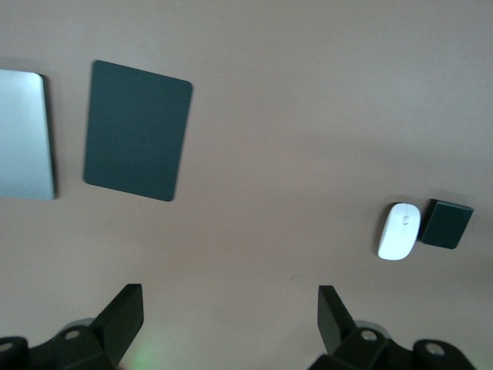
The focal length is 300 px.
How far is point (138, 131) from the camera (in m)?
0.499
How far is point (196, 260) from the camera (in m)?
0.570
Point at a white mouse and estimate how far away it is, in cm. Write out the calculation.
Location: (399, 234)
Edge pixels: (392, 259), (408, 204)
Size in the image = √((408 − 392)² + (259 − 204)²) = 57 px
True size ≈ 10.8 cm
Distance from the camera = focal length × true size ÷ size in the image = 300 × 10.8 ÷ 57 = 56.8 cm
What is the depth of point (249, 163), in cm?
51.7
